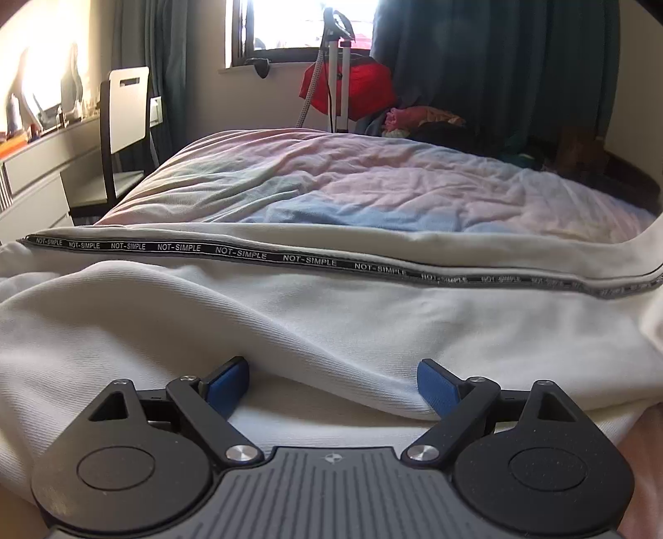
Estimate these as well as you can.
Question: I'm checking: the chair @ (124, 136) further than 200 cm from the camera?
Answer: no

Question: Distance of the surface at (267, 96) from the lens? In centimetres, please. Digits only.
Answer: 143.7

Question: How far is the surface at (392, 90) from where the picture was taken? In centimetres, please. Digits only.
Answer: 113.9

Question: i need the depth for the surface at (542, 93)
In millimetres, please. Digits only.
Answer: 1201

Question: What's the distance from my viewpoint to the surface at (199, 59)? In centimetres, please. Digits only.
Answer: 128.0

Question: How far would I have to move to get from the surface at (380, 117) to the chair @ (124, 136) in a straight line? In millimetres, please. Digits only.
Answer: 1159

